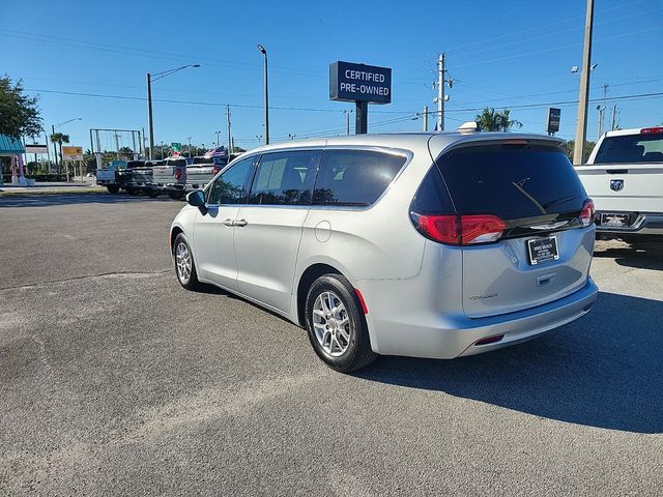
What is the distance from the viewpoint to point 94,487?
2.53 metres

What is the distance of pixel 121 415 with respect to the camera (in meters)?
3.22

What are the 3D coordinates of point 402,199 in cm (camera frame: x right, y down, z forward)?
(47, -32, 331)

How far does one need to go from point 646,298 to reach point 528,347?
245 cm

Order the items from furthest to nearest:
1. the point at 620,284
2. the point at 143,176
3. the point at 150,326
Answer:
1. the point at 143,176
2. the point at 620,284
3. the point at 150,326

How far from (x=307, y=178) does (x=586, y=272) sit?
236 cm

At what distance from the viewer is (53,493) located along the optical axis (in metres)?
2.49

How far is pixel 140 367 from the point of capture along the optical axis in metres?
3.95

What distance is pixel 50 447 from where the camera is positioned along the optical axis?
9.41 ft

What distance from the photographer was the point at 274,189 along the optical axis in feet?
15.3

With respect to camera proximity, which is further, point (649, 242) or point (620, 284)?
point (649, 242)

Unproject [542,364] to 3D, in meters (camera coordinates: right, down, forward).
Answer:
(1.65, 0.91, 3.95)

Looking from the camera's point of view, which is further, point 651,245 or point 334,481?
point 651,245

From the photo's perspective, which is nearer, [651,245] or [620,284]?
[620,284]

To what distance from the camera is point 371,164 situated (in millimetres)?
3688

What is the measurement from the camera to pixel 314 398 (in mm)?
3445

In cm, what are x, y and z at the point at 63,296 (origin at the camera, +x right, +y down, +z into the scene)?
(-320, 57, 603)

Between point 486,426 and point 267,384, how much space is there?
1525 mm

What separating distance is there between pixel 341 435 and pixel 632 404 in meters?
1.95

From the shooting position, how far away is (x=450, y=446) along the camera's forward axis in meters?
2.88

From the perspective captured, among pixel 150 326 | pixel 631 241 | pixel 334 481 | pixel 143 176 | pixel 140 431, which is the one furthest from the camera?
pixel 143 176

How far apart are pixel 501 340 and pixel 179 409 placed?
7.06ft

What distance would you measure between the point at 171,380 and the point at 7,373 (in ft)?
4.23
